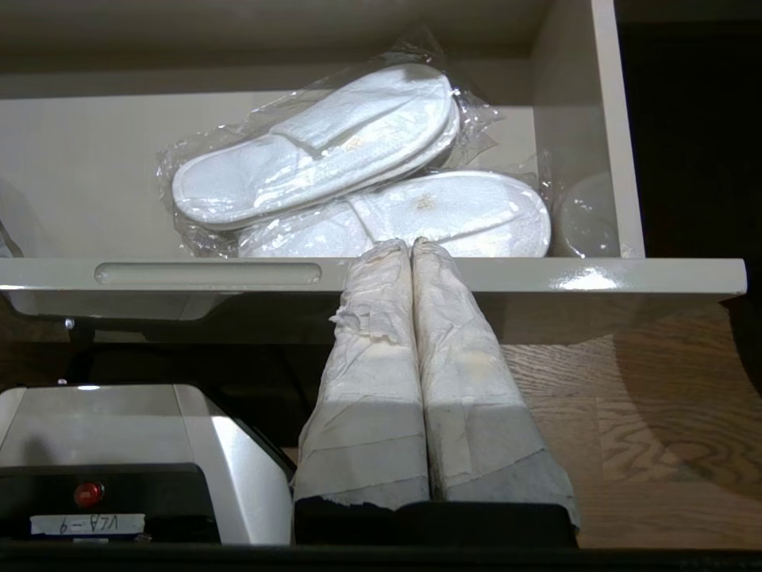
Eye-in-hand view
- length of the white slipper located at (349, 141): 26.1 cm.
